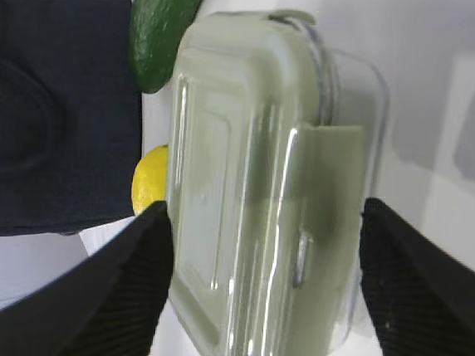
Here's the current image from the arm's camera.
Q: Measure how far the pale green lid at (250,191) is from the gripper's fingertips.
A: 0.5 inches
